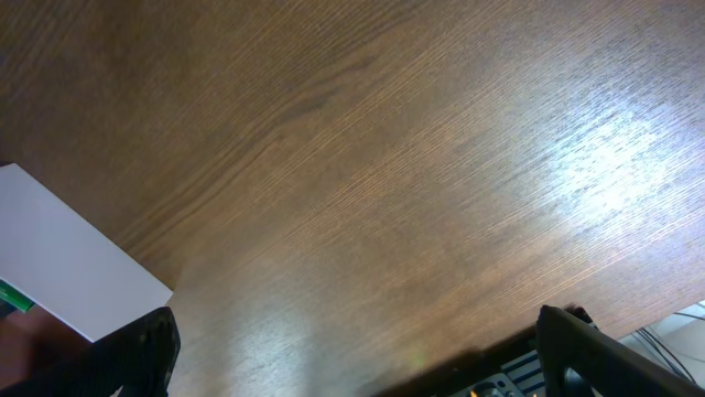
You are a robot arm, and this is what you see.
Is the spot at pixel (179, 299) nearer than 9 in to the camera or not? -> no
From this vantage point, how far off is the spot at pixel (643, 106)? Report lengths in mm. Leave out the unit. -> 280
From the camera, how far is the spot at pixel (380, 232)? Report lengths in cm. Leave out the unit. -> 33.9
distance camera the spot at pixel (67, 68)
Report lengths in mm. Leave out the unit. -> 294
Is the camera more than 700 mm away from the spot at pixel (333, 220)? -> no
